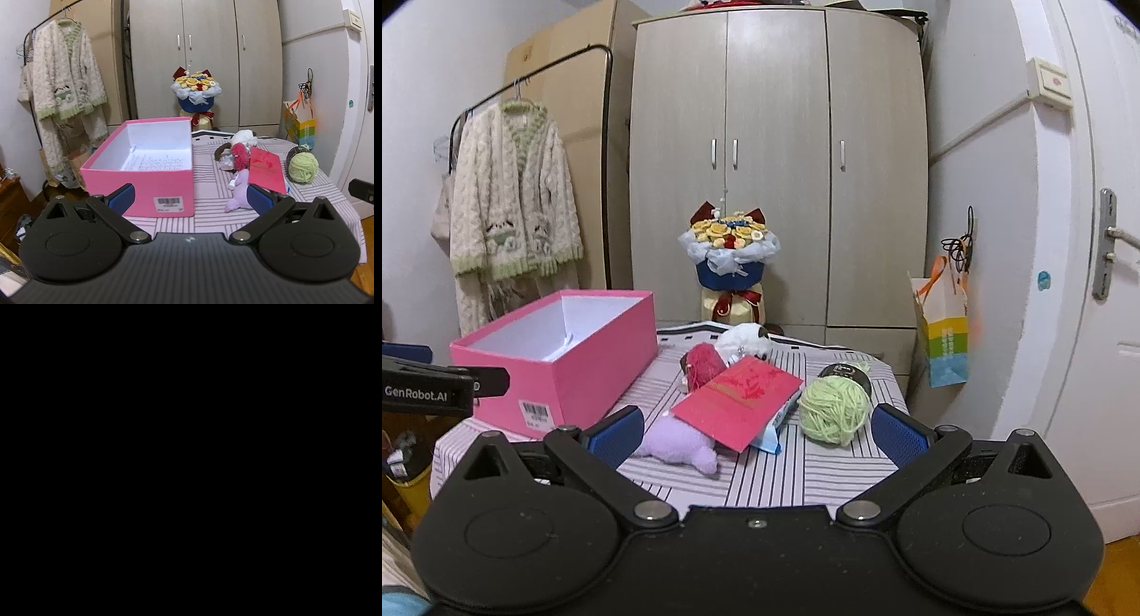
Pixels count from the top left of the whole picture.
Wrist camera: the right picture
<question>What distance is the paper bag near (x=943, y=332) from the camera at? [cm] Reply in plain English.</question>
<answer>From the viewpoint of this photo, the paper bag near (x=943, y=332) is 74.8 centimetres away.</answer>
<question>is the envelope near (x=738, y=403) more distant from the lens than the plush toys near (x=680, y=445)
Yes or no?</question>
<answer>yes</answer>
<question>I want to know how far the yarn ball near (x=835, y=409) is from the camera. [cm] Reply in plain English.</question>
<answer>The estimated depth of the yarn ball near (x=835, y=409) from the camera is 35.5 centimetres.</answer>
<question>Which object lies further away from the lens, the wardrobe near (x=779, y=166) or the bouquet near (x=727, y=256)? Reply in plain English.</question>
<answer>Checking the wardrobe near (x=779, y=166) against the bouquet near (x=727, y=256), the farther from the camera turns out to be the wardrobe.</answer>
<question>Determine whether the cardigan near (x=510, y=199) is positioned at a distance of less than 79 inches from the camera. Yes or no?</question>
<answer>yes</answer>
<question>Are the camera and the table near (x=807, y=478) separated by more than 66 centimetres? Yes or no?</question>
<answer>no</answer>
